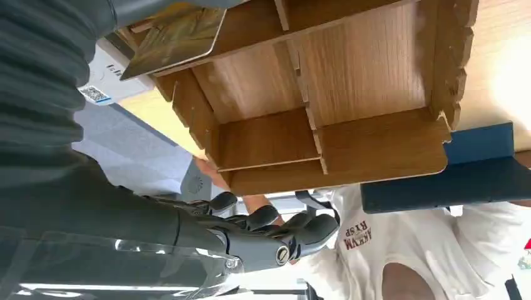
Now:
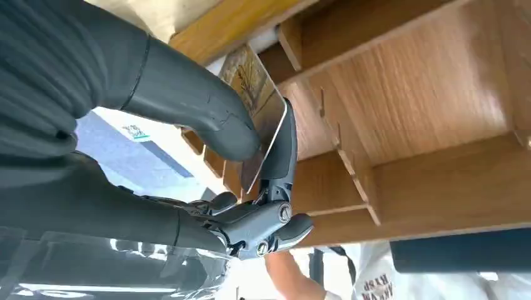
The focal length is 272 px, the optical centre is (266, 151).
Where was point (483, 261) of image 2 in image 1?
[440, 198]
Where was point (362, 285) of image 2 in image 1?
[344, 232]
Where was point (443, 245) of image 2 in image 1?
[408, 187]
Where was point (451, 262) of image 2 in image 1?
[412, 201]
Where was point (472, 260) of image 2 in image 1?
[431, 198]
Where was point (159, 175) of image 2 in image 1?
[147, 145]
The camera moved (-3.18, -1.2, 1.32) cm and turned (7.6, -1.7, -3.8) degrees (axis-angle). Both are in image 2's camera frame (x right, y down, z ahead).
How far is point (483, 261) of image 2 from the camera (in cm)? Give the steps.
Match in image 1: (440, 198)
Lens distortion: small
Without the rotation = (440, 198) rotated by (-7.6, 1.7, 3.8) degrees = (453, 250)
Shift in x = 453 - 483 = -30 px
Pixels from centre = 453 - 266 = 187 px
Depth = (focal length · move right - pixels from centre · move ahead) / shift = (272 · (-3.18) - 187 · 1.32) / (-30) = (-864.96 - 246.84) / (-30) = -1111.8 / (-30) = 37.1 cm
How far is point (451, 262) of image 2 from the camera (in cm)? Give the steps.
Match in image 1: (412, 201)
Lens distortion: small
Without the rotation = (412, 201) rotated by (-7.6, 1.7, 3.8) degrees = (423, 251)
Shift in x = 423 - 451 = -28 px
Pixels from centre = 423 - 266 = 157 px
Depth = (focal length · move right - pixels from centre · move ahead) / shift = (272 · (-3.18) - 157 · 1.32) / (-28) = (-864.96 - 207.24) / (-28) = -1072.2 / (-28) = 38.3 cm
